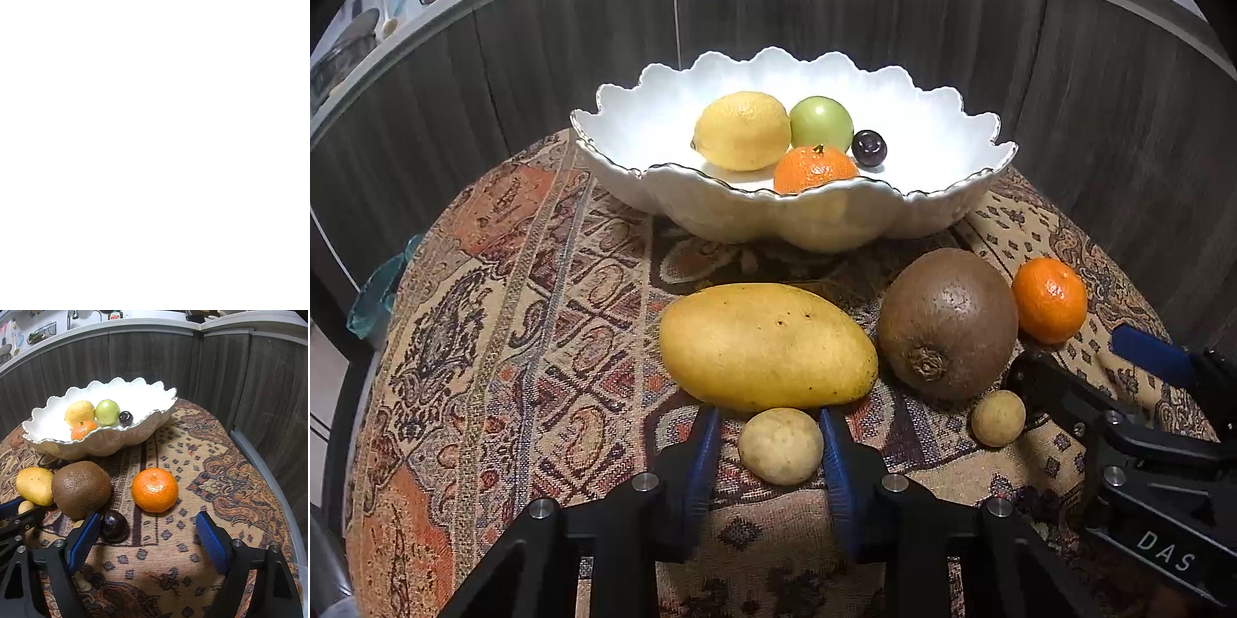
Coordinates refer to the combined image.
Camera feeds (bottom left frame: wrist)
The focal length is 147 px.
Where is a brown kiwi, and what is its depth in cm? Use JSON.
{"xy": [81, 489], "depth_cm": 11.8}
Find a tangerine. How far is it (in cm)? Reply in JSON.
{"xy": [154, 490], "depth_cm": 12.8}
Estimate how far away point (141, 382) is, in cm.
29.7
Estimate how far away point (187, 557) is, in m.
0.112
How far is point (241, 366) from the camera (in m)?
0.268
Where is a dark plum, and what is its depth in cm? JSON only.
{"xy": [113, 525], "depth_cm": 11.5}
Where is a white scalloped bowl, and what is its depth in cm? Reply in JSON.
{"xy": [108, 445], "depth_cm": 15.5}
